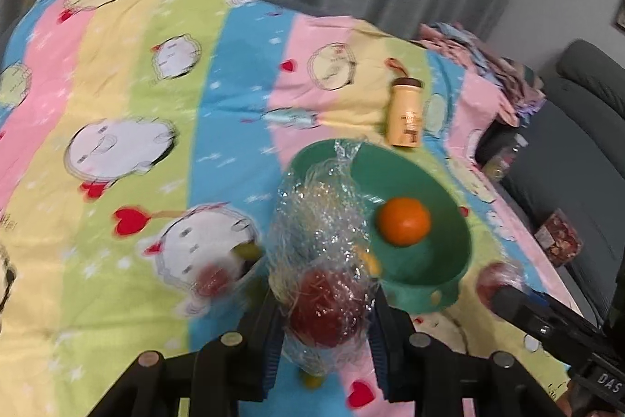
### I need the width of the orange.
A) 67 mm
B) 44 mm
A)

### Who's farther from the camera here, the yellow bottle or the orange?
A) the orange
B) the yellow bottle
B)

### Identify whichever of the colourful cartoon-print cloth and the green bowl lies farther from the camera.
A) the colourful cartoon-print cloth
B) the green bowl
B)

